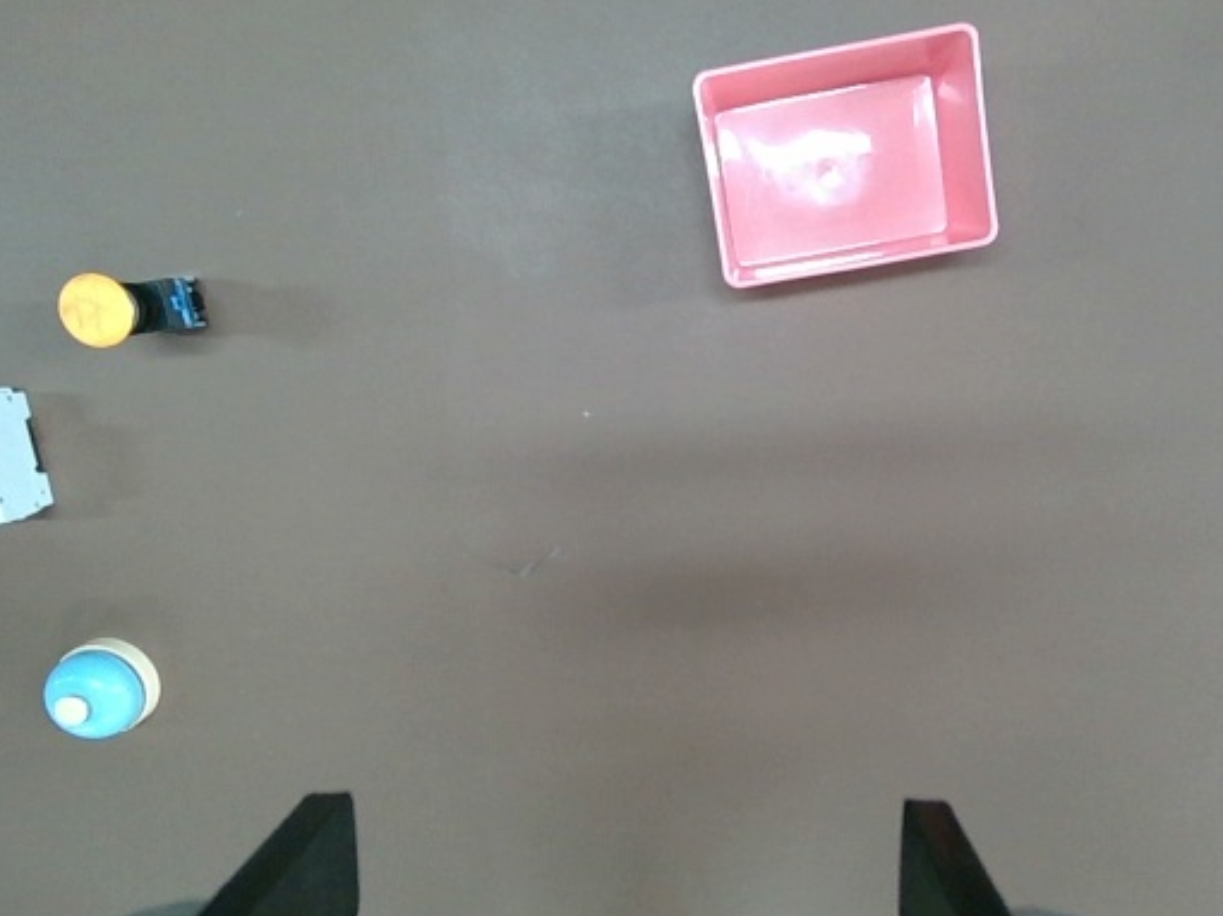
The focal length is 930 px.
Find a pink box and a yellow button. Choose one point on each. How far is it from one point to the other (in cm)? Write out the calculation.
Pink box: pixel (845, 152), depth ≈ 53.7 cm
Yellow button: pixel (99, 312), depth ≈ 49.1 cm
Difference in the image plane ≈ 41.7 cm
Depth difference = 53.7 - 49.1 = 4.6 cm
Total distance = √(difference in the image plane² + depth difference²) = √(41.7² + 4.6²) = 42.0 cm
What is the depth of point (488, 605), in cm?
60.5
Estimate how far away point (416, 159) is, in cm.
54.4
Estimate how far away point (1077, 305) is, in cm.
55.6
